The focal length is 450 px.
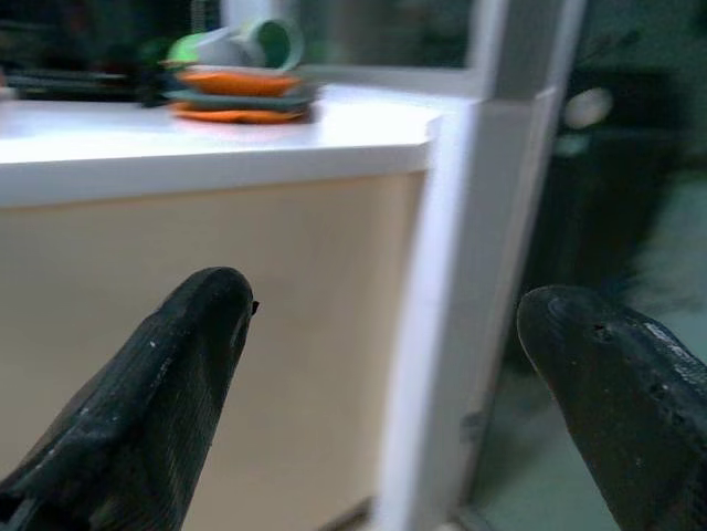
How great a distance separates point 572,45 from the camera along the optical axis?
631 millimetres

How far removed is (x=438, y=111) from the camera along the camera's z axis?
0.608 metres

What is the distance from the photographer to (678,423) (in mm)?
60

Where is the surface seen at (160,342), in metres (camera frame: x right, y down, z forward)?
(-0.030, 0.012, 0.068)

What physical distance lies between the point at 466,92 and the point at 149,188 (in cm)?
40.1

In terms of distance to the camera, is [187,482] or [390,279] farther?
[390,279]

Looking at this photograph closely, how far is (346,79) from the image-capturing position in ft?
2.731

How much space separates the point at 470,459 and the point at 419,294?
434 millimetres

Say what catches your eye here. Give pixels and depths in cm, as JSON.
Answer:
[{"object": "green cup", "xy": [271, 43], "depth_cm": 80.7}]

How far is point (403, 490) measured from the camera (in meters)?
0.819

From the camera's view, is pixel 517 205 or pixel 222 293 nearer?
pixel 222 293

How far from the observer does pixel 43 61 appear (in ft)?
3.331

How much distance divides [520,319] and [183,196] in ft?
1.413

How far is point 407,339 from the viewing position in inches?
27.20

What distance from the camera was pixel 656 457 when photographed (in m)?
0.064

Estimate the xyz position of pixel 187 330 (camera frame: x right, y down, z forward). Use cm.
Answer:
(-2.7, 1.1, 7.2)

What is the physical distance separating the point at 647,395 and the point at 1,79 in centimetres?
115.5
